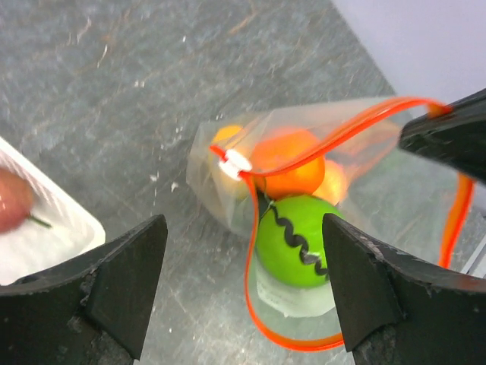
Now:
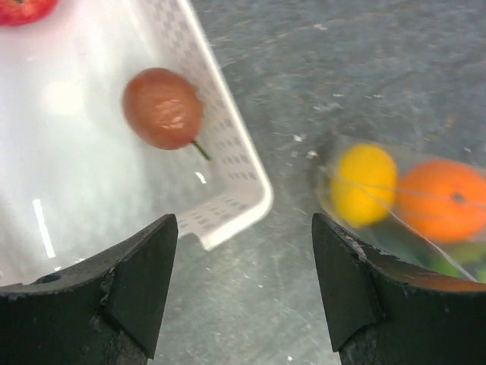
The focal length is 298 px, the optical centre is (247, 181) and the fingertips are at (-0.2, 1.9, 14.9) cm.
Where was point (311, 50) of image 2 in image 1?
[138, 104]
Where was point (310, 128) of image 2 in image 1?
[163, 165]
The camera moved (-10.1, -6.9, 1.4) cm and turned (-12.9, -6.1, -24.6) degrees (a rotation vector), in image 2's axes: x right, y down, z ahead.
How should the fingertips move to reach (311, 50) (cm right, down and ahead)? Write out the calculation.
Match in image 1: (138, 104)
Lens distortion: small
Corrected for the turn = (138, 104) rotated by (12.9, 6.1, 24.6) degrees = (222, -4)
Parallax in x = 222 − 311 = -89 px
Pixels from centre = 222 − 247 = -25 px
Depth = (focal length × move right − pixels from centre × move ahead) / parallax = (298 × (-10.1) − (-25) × 1.4) / (-89) = (-3009.8 − (-35)) / (-89) = -2974.8 / (-89) = 33.4 cm
Right of the camera ≈ 7.3 cm
Down from the camera ≈ -14.9 cm
From the fingertips = (right, down, depth) − fingertips = (7.3, -14.9, 33.4) − (-0.2, 1.9, 14.9) = (7.5, -16.8, 18.5) cm
If I closed now, would that point be between the fingertips? no
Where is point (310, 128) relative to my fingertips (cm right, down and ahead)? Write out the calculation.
Match in image 1: (163, 165)
Lens distortion: small
Corrected for the turn = (163, 165) rotated by (12.9, 6.1, 24.6) degrees = (221, 70)
Parallax in x = 221 − 310 = -89 px
Pixels from centre = 221 − 247 = -26 px
Depth = (focal length × move right − pixels from centre × move ahead) / parallax = (298 × (-10.1) − (-26) × 1.4) / (-89) = (-3009.8 − (-36.4)) / (-89) = -2973.4 / (-89) = 33.4 cm
Right of the camera = (x − centre x) × depth / focal length = (310 − 247) × 33.4 / 298 = 7.1 cm
Down from the camera = (y − centre y) × depth / focal length = (128 − 181) × 33.4 / 298 = -5.9 cm
From the fingertips = (right, down, depth) − fingertips = (7.1, -5.9, 33.4) − (-0.2, 1.9, 14.9) = (7.3, -7.8, 18.5) cm
If I closed now, would that point be between the fingertips? no
